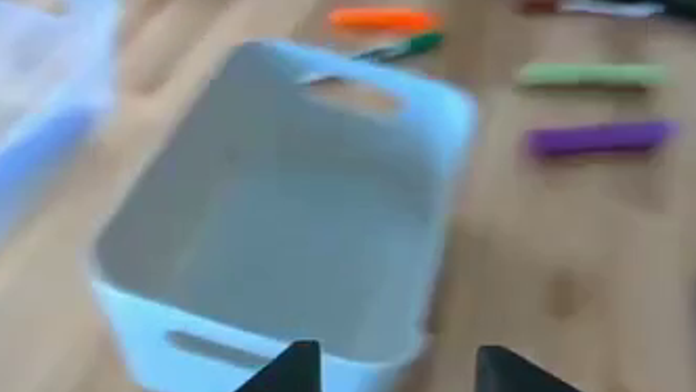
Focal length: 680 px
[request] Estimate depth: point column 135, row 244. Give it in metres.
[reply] 0.308
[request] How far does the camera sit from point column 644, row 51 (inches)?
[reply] 24.4
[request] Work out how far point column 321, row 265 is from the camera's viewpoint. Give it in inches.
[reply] 14.8
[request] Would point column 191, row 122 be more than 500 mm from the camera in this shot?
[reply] no
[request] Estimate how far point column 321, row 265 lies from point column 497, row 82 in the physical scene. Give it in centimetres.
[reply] 25.0
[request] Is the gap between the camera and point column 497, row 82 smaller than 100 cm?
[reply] yes
